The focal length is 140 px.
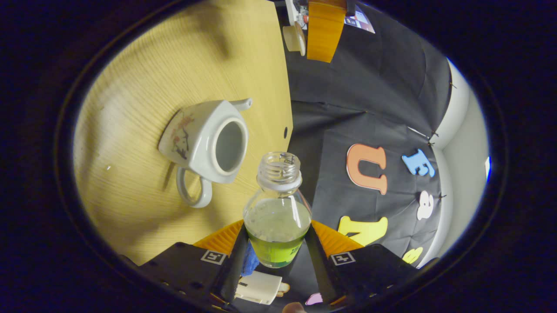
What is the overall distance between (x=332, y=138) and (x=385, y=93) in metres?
0.674

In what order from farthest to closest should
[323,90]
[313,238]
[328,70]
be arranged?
1. [323,90]
2. [328,70]
3. [313,238]

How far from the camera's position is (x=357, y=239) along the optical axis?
52.2 cm

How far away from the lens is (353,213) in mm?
603

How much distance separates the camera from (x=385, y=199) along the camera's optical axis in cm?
63.0

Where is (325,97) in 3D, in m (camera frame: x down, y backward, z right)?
(-0.574, -0.970, 0.356)

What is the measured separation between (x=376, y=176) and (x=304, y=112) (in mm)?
756

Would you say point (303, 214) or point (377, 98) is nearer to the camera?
point (303, 214)

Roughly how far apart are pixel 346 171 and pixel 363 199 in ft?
0.695

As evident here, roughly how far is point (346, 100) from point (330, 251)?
1.176m

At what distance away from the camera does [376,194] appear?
25.67 inches

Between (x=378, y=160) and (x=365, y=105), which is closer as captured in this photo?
(x=378, y=160)

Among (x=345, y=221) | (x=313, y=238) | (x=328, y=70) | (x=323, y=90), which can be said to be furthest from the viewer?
(x=323, y=90)

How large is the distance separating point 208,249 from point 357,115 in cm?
125.9

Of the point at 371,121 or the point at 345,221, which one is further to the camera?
the point at 371,121

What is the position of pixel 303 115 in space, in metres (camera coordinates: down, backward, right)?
(-0.395, -1.012, 0.173)

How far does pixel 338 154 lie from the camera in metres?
0.796

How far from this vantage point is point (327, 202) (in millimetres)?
645

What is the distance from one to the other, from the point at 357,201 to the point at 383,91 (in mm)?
963

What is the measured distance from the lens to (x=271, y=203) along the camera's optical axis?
10.3 centimetres

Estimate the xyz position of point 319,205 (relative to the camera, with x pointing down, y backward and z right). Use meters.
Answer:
(0.259, -0.638, 0.190)

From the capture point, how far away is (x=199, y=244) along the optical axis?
7.3cm

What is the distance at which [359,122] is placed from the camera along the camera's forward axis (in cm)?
94.6
